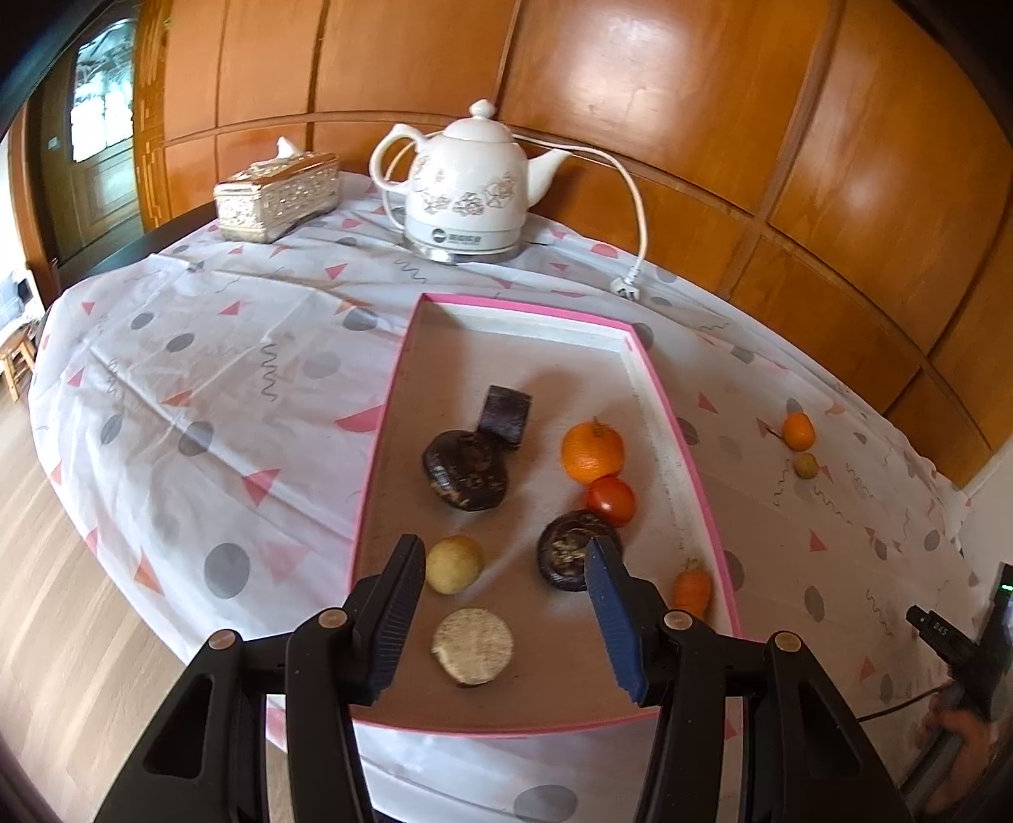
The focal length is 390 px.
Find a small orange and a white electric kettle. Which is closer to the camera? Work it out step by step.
Small orange: at (592, 452), depth ≈ 21.1 cm
White electric kettle: at (469, 190), depth ≈ 34.2 cm
Comparison: 21.1 < 34.2
Closer to the camera: small orange
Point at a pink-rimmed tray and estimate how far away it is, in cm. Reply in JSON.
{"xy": [582, 367], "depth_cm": 30.8}
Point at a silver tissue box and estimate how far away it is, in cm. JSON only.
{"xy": [269, 198], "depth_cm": 35.5}
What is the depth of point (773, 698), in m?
0.048
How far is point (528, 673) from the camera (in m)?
0.155
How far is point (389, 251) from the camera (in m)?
0.396
